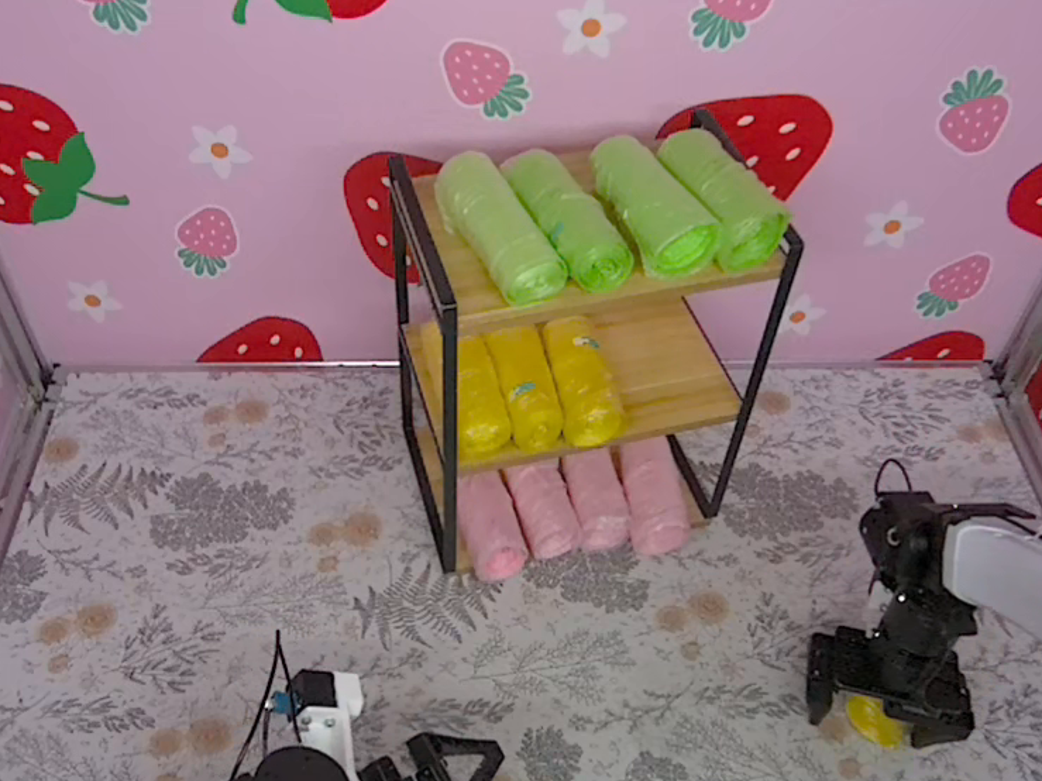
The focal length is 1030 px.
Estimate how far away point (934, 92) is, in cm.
101.2
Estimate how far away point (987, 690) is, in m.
0.973
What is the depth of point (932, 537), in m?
0.732
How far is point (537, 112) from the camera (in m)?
1.024
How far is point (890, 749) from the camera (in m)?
0.926
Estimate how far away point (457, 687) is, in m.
0.978
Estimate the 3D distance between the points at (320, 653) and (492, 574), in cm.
18.6
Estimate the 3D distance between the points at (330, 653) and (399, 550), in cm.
13.6
